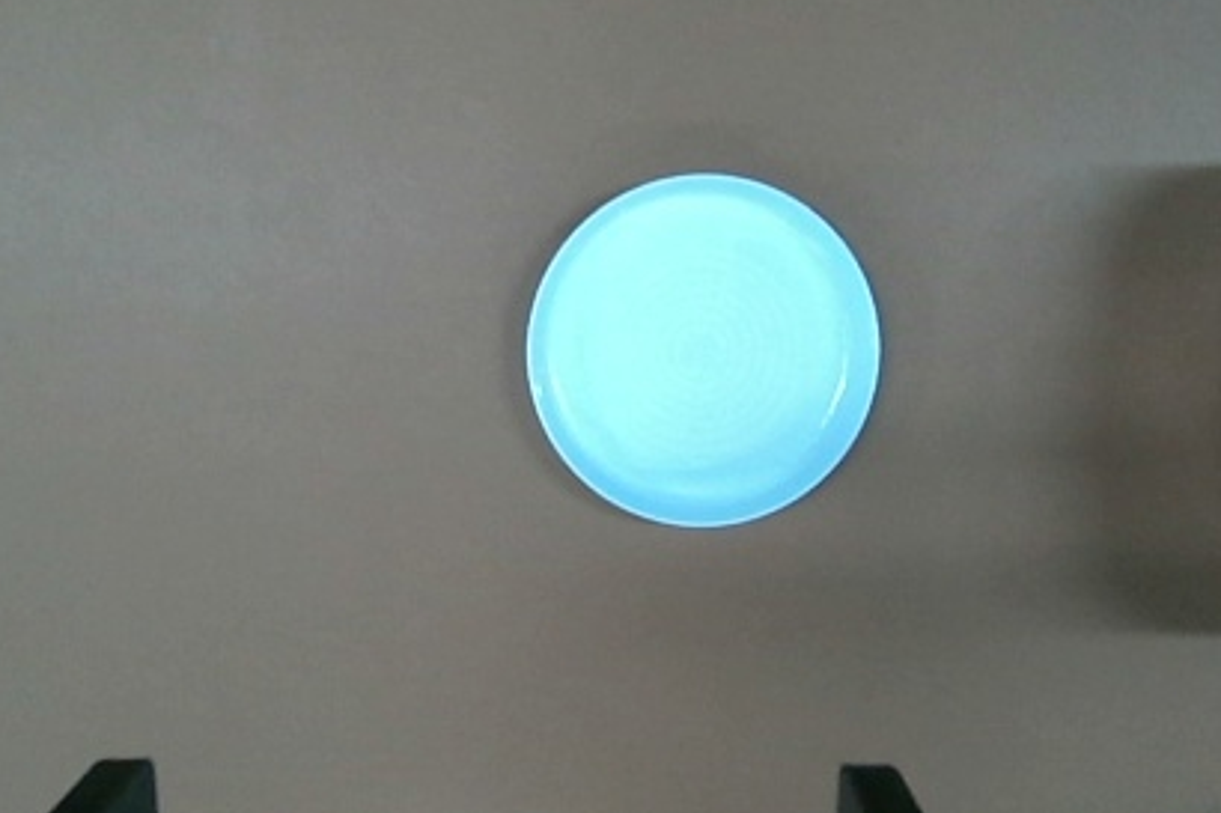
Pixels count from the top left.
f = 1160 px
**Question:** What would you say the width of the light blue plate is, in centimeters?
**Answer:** 18.7

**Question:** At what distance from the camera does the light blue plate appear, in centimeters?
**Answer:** 62.3

